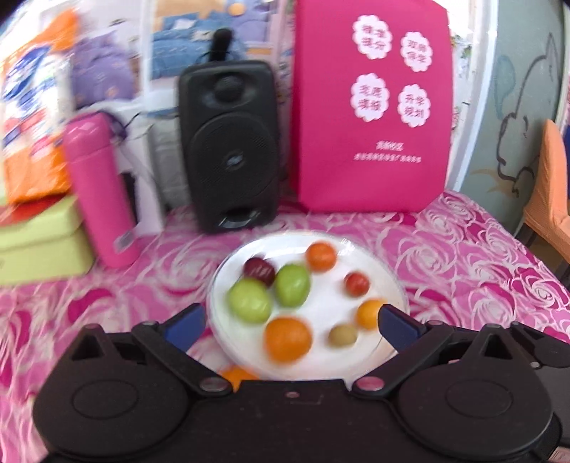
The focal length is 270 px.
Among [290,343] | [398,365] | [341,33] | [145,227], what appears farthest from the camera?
[145,227]

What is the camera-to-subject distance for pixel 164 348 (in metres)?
0.075

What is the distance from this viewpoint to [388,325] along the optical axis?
0.403 feet

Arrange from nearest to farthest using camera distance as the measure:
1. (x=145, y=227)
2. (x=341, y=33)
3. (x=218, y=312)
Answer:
(x=218, y=312), (x=341, y=33), (x=145, y=227)

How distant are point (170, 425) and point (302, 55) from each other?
1.157 feet

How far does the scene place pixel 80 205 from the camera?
23.3 centimetres

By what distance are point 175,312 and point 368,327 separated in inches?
7.74

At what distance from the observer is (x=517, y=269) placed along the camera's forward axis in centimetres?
35.5

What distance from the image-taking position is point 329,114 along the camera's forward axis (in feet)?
1.043

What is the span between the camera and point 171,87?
31.6 centimetres

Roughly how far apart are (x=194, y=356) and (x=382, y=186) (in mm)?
357

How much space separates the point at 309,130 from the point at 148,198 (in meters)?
0.235

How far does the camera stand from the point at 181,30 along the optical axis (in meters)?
0.266

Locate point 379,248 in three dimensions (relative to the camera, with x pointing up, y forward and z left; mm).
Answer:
(-6, 358, -122)

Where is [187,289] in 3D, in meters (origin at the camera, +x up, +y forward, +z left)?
(-0.051, 0.274, 0.116)

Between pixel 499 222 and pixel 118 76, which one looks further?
pixel 499 222

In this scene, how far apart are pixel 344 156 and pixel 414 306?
0.222 meters

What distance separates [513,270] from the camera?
0.355m

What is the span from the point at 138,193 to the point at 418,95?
1.457ft

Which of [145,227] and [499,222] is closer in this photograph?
[145,227]

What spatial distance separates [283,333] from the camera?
0.207 m

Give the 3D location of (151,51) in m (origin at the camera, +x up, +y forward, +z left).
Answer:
(0.281, 0.267, 0.206)

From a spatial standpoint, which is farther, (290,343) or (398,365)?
(290,343)
